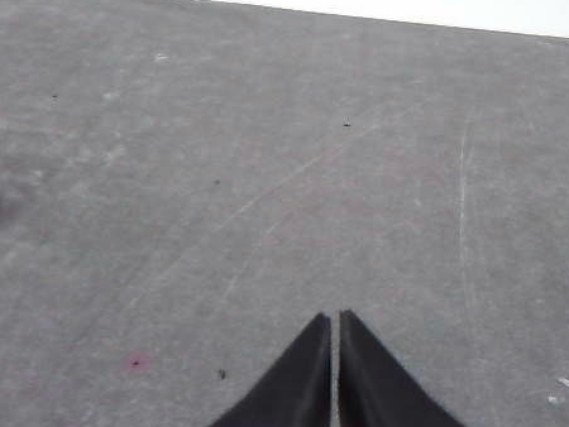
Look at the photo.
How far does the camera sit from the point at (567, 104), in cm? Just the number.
51.4
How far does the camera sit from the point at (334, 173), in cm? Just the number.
38.8
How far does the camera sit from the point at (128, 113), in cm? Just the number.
44.0
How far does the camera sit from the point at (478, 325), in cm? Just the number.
28.2
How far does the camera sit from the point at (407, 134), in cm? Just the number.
44.3
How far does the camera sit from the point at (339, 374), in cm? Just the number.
10.7
